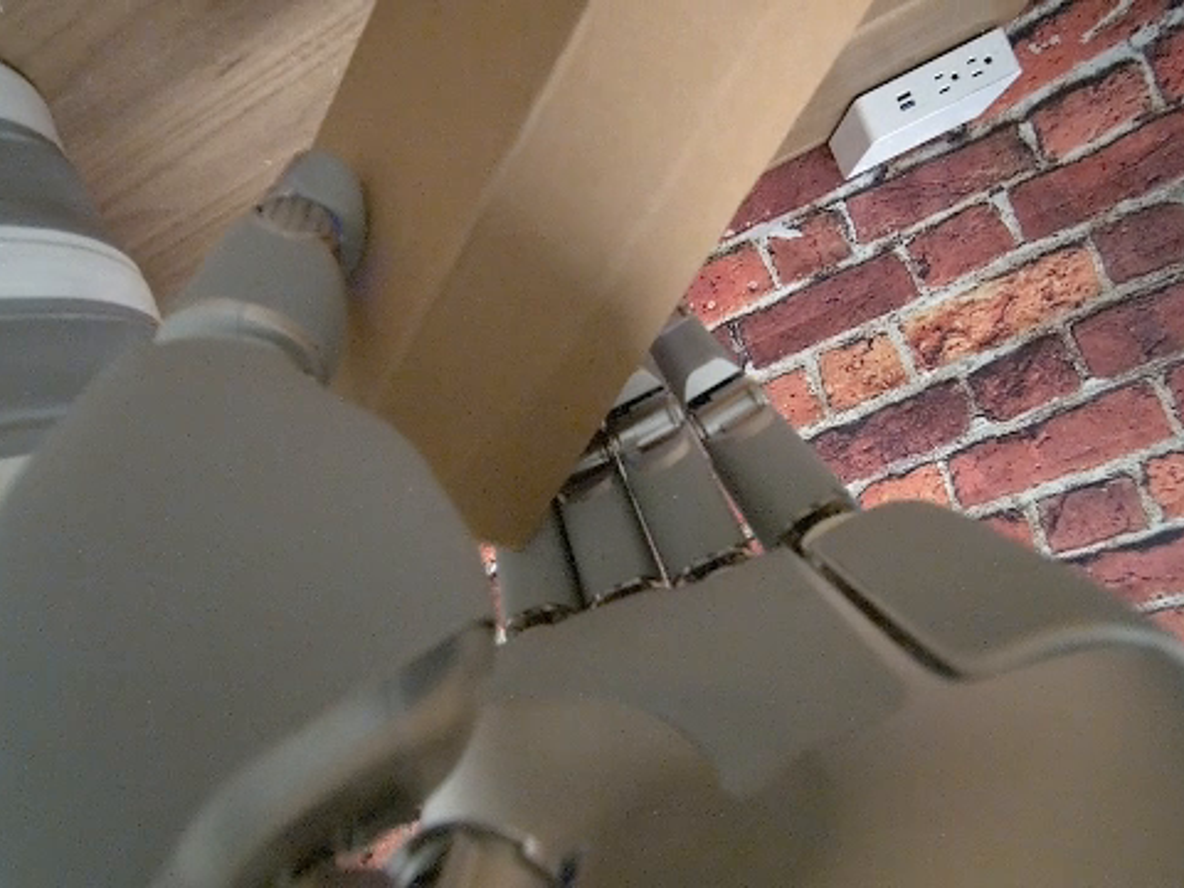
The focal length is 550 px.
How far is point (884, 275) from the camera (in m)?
0.587
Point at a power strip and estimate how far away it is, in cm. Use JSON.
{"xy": [945, 90], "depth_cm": 50.9}
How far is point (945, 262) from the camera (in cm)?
57.3
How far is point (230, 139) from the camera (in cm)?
28.5
